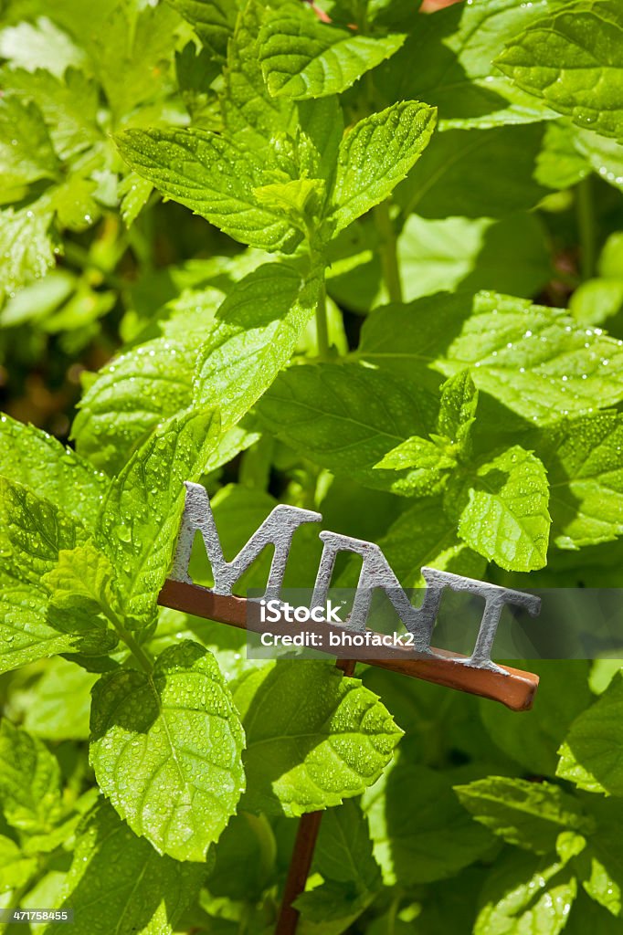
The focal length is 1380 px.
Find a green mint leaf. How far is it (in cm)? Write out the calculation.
Pixel: (153, 509)
Opposite edges: (123, 610), (191, 412)
Span in the image = √((191 − 123)² + (610 − 412)²) = 209 px
True span ≈ 4.1 cm
Depth = focal length × true span / span in the image = 1380 × 4.1 / 209 = 27.1 cm
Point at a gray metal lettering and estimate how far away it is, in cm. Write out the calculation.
Pixel: (367, 574)
Opposite edges: (183, 527), (533, 616)
Span in the image = √((533 − 183)² + (616 − 527)²) = 361 px
True span ≈ 7.0 cm
Depth = focal length × true span / span in the image = 1380 × 7.0 / 361 = 26.8 cm
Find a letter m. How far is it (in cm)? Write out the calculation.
Pixel: (248, 553)
Opposite edges: (179, 541), (317, 521)
Span in the image = √((317 − 179)² + (541 − 521)²) = 139 px
True span ≈ 2.7 cm
Depth = focal length × true span / span in the image = 1380 × 2.7 / 139 = 26.8 cm
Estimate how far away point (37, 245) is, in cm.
34.4
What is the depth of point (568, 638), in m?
0.32
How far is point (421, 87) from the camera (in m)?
0.32
